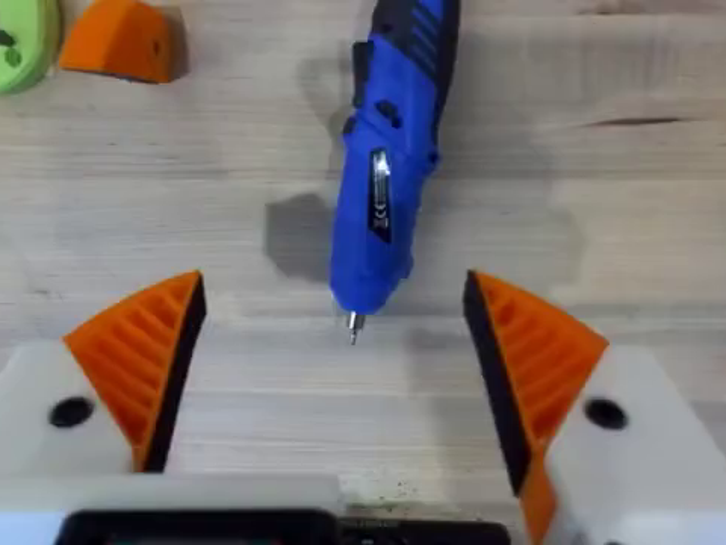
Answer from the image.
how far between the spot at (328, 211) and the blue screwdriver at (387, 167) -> 6.3 cm
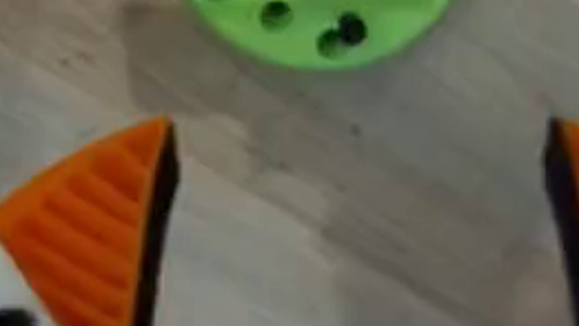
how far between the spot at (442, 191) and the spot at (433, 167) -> 1.1 cm
